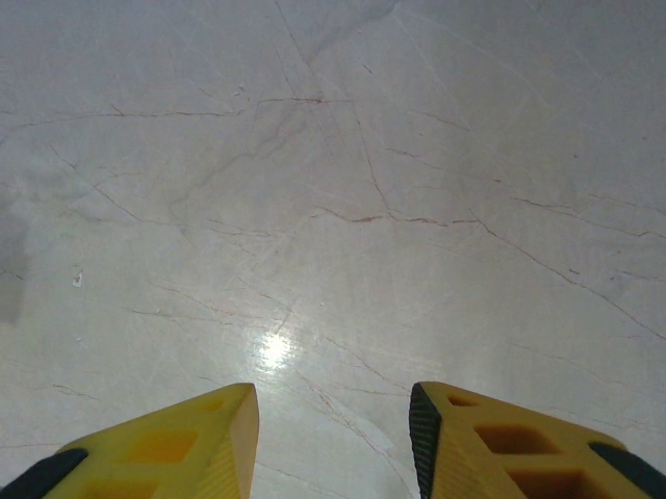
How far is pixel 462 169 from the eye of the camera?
165mm

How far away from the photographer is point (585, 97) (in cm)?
15.0

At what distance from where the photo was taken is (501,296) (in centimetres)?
17.2

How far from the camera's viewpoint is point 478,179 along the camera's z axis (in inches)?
6.45

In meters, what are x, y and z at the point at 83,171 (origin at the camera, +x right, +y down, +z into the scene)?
(-0.123, -0.040, 0.204)

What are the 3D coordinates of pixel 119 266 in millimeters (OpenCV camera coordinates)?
(-109, 8, 211)

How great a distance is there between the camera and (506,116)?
157mm

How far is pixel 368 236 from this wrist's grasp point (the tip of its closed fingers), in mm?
97

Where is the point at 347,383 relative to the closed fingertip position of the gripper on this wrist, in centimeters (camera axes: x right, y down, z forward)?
(0.8, 2.9, 10.4)

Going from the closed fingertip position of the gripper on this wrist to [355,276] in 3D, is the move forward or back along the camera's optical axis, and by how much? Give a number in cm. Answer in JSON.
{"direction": "forward", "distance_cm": 9.1}

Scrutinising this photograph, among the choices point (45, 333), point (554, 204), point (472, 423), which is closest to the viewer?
point (472, 423)

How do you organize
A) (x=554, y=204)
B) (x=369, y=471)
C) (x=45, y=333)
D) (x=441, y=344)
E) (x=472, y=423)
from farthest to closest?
(x=45, y=333)
(x=369, y=471)
(x=441, y=344)
(x=554, y=204)
(x=472, y=423)

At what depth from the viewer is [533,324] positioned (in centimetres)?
17.1

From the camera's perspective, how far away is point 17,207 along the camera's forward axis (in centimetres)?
21.8

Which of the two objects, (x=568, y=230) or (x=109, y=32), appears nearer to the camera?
(x=568, y=230)

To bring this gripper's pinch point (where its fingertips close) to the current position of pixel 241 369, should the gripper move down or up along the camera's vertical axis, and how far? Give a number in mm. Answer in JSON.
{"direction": "down", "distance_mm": 25}

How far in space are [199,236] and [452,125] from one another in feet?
0.409

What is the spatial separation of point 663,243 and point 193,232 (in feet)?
0.649

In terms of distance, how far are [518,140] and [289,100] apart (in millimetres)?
94

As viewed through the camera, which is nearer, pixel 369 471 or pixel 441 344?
pixel 441 344

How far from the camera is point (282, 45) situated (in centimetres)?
17.0

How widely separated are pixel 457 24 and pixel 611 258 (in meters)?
0.109

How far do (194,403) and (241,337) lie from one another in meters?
0.127

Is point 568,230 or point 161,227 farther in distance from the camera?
point 161,227

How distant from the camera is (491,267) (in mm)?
170

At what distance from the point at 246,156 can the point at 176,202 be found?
43 mm

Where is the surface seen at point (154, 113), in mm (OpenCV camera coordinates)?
(-81, -64, 189)
